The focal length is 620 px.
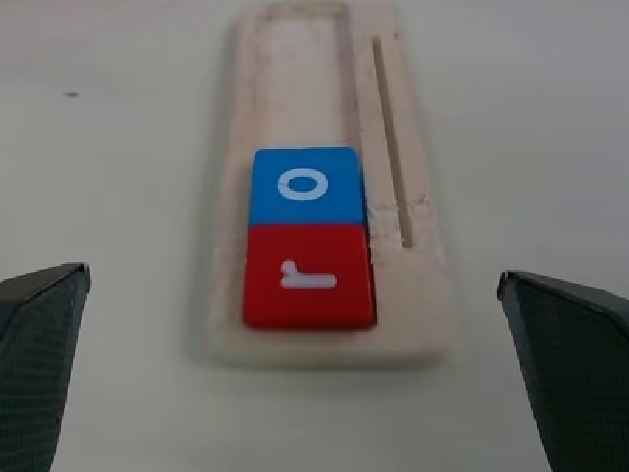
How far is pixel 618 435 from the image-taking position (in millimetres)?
74

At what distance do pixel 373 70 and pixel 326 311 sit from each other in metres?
0.110

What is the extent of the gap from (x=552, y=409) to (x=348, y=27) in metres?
0.190

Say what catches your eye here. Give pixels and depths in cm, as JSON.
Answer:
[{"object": "tray", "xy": [322, 61], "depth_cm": 23.1}]

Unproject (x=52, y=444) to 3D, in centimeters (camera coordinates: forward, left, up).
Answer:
(8.0, 3.6, -2.9)

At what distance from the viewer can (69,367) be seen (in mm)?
89

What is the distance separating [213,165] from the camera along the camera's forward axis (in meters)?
0.197

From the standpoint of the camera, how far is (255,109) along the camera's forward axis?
0.697ft

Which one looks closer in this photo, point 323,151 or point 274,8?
point 323,151

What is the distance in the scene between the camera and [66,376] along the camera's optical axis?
0.086 metres

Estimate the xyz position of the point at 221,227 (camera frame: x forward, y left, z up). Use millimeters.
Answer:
(174, 27, 2)

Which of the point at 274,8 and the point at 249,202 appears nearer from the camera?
the point at 249,202

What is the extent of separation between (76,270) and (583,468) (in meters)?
0.077

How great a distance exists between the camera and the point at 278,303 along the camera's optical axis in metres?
0.148

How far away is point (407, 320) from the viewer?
0.150 metres

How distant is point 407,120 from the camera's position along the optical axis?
0.666 ft

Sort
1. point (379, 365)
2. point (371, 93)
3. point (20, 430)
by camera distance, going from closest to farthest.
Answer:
point (20, 430)
point (379, 365)
point (371, 93)

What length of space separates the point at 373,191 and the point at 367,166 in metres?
0.011
